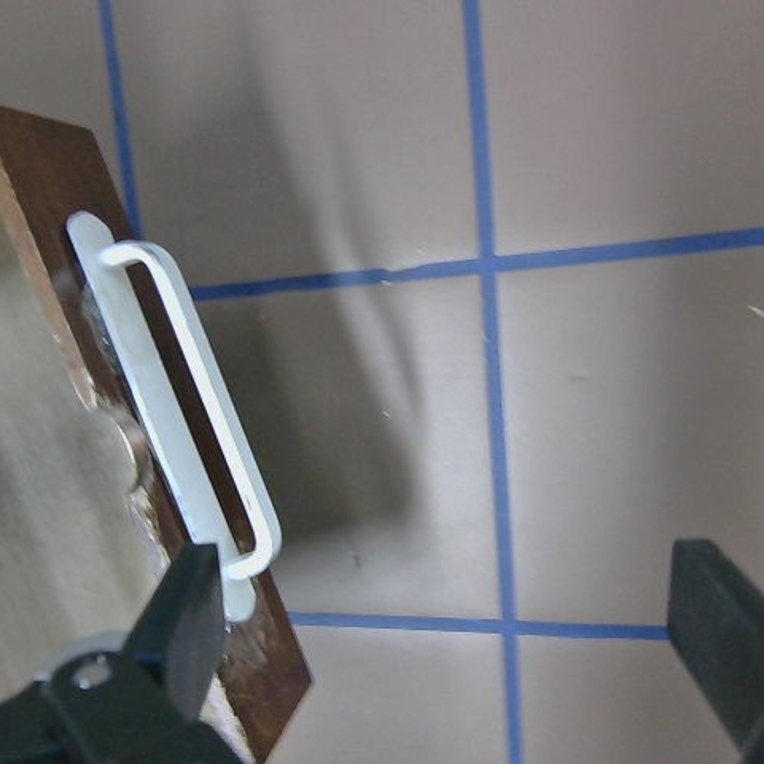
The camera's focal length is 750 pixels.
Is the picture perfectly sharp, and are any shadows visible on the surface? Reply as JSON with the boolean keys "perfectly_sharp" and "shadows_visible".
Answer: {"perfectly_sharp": false, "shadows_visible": true}
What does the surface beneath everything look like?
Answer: Pale greyish surface with a blue line grid
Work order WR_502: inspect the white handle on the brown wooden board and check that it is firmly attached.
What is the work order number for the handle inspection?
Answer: WR_502
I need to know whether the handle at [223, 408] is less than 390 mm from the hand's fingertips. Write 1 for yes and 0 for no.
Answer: 1
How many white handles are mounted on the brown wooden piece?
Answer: Just one
